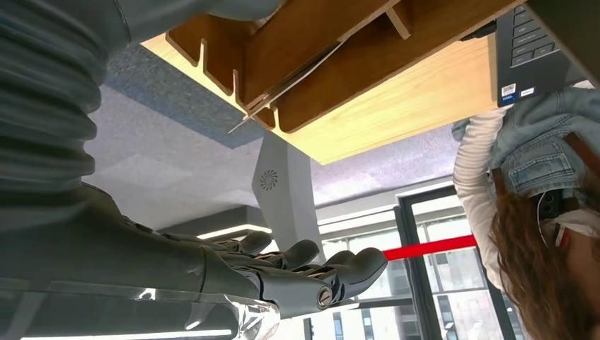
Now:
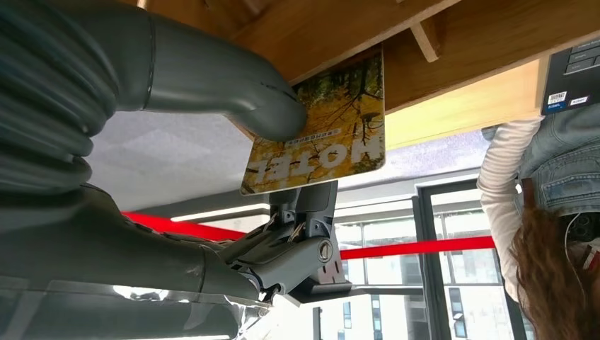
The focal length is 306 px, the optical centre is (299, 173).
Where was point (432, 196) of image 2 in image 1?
[413, 205]
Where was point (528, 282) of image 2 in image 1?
[510, 266]
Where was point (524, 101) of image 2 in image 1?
[482, 96]
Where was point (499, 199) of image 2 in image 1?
[473, 191]
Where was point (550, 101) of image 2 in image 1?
[504, 93]
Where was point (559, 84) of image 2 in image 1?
[508, 76]
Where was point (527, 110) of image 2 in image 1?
[486, 104]
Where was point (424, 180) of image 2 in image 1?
[403, 190]
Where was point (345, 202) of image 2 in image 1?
[328, 218]
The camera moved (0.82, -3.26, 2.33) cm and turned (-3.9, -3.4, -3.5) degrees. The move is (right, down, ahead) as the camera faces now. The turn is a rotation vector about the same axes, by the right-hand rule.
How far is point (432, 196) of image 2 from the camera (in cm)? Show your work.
Same point in image 1: (413, 205)
Lens distortion: small
Corrected for the turn = (413, 205) rotated by (3.9, 3.4, 3.5) degrees = (432, 192)
Shift in y = 192 − 196 = -4 px, too small to triangulate
Depth ≈ 339.0 cm
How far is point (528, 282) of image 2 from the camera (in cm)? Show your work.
Same point in image 1: (510, 266)
Lens distortion: small
Corrected for the turn = (510, 266) rotated by (3.9, 3.4, 3.5) degrees = (528, 261)
Shift in y = 261 − 282 = -21 px
Pixels from centre = 261 − 173 = 88 px
Depth = (focal length × move down − pixels from centre × move ahead) ÷ shift = (306 × (-3.26) − 88 × 2.33) ÷ (-21) = (-997.56 − 205.04) ÷ (-21) = -1202.6 ÷ (-21) = 57.3 cm
